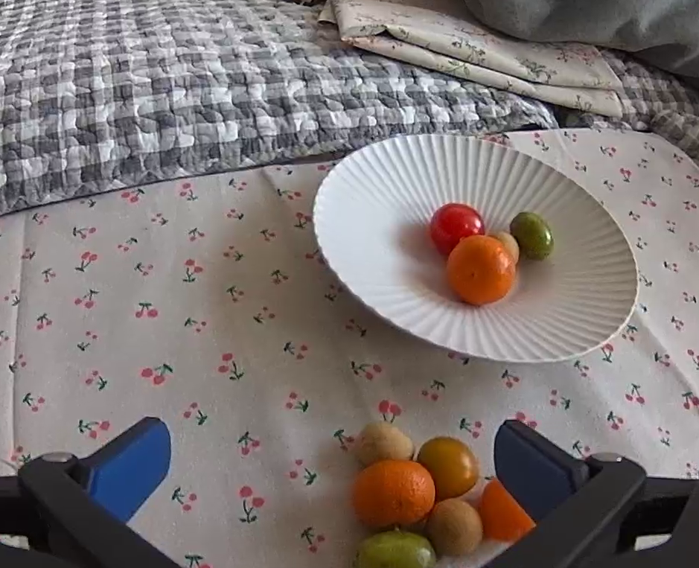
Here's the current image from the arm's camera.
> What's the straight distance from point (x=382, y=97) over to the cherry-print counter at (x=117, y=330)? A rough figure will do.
The segment joining point (x=382, y=97) and the cherry-print counter at (x=117, y=330) has a length of 295mm.
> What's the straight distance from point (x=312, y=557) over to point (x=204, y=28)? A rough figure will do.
The segment joining point (x=312, y=557) and point (x=204, y=28) has a length of 473mm.
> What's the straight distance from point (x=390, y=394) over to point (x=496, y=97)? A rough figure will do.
The segment joining point (x=390, y=394) and point (x=496, y=97) has a length of 329mm.
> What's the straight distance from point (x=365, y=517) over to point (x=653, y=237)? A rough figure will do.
The segment joining point (x=365, y=517) and point (x=653, y=237) has a length of 347mm.
